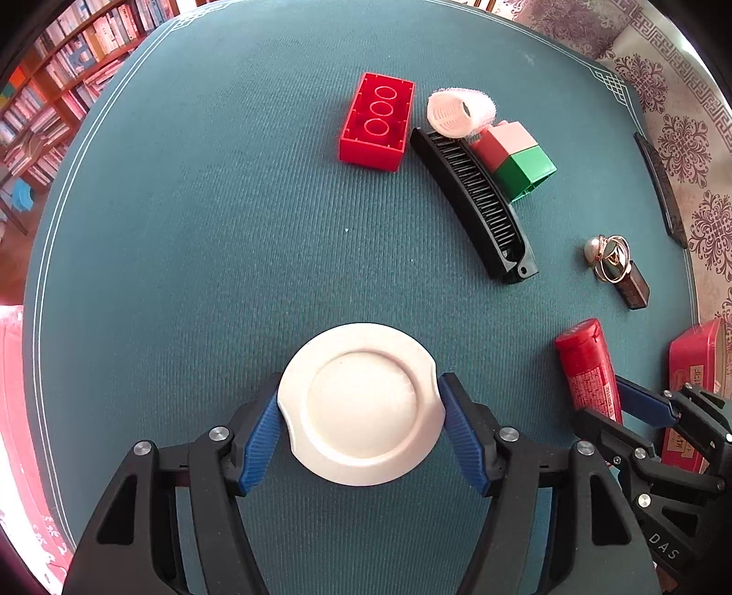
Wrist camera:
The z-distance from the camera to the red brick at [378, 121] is 13.0cm.
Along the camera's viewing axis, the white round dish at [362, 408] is 10.0cm out.
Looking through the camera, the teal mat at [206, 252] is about 12.7cm away.
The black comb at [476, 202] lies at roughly 13.1cm from the camera.
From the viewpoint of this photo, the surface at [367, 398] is 10.1cm away.
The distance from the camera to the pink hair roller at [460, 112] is 11.8cm.
